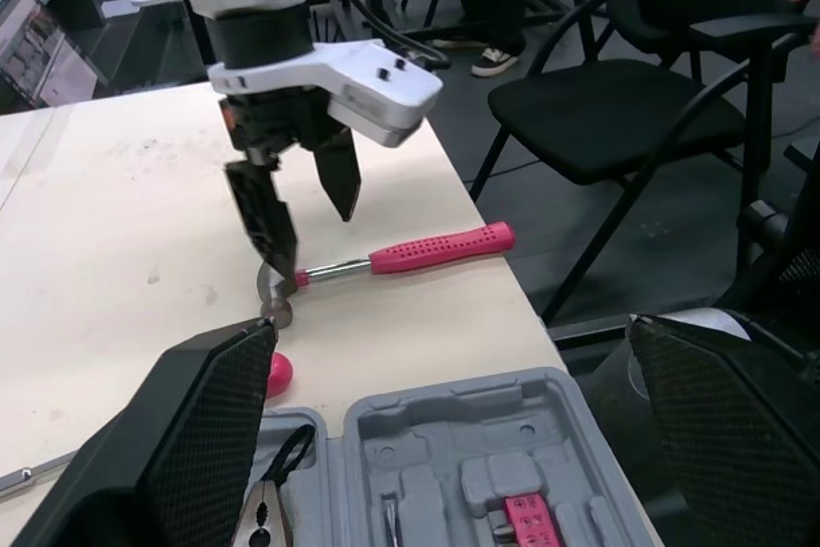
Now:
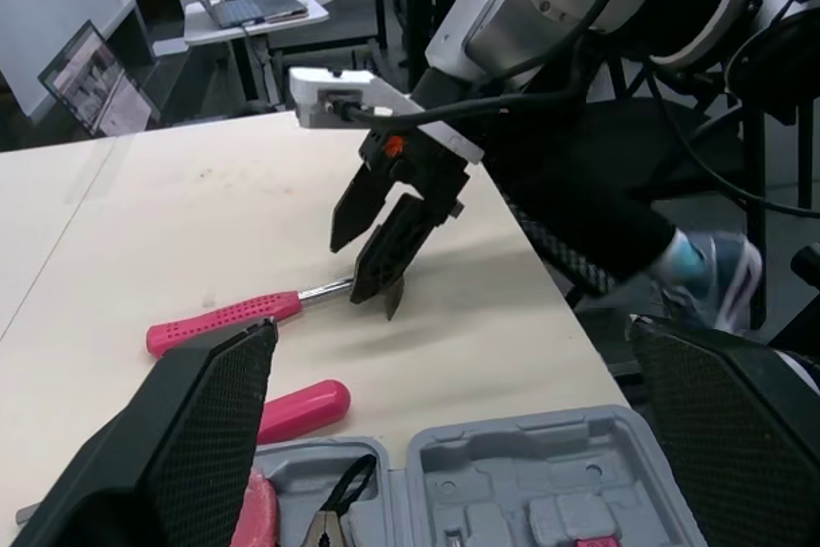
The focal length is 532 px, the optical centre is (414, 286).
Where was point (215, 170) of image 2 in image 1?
[160, 141]
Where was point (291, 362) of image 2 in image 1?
hidden
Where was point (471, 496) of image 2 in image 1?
[408, 460]
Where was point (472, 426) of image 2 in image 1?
[408, 393]
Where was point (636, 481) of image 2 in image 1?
[566, 439]
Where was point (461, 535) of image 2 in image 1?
[396, 498]
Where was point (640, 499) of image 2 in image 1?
[568, 456]
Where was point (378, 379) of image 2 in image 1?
[321, 350]
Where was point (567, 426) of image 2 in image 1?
[501, 389]
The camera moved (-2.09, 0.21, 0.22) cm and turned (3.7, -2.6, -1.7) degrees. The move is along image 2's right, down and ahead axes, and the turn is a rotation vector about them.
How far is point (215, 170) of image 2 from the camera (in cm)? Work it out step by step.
Match in image 1: (160, 141)
Lens distortion: small
Without the rotation = (160, 141) rotated by (-3.7, 2.6, 1.7) degrees = (196, 173)
Shift in x = 196 - 215 = -19 px
Pixels from centre = 196 - 414 = -218 px
Depth = (focal length * move right - pixels from centre * move ahead) / shift = (532 * (-2.09) - (-218) * 0.22) / (-19) = (-1111.88 - (-47.96)) / (-19) = -1063.92 / (-19) = 56.0 cm
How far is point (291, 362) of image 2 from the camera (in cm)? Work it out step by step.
Match in image 1: hidden, so can't triangulate
Depth ~ 32.6 cm
